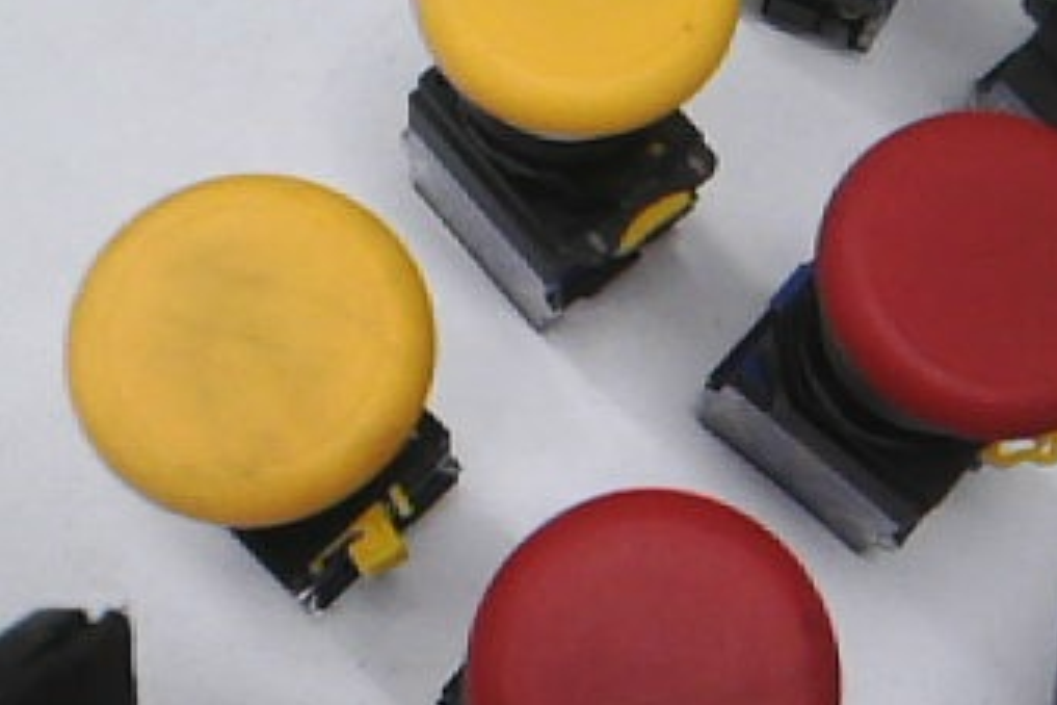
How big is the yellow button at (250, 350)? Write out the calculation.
Actual size ≈ 3.7 cm
Edges: (70, 350), (431, 350)
Size in the image = 431 − 70 = 361 px
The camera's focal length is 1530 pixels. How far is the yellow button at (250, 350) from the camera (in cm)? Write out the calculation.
Distance = focal length × actual size / size in the image = 1530 × 3.7 / 361 = 15.7 cm
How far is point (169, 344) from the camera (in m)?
0.158
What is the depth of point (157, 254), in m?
0.161
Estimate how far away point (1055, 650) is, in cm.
23.4
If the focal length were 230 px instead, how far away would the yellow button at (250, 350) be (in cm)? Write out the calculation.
Distance = focal length × actual size / size in the image = 230 × 3.7 / 361 = 2.4 cm
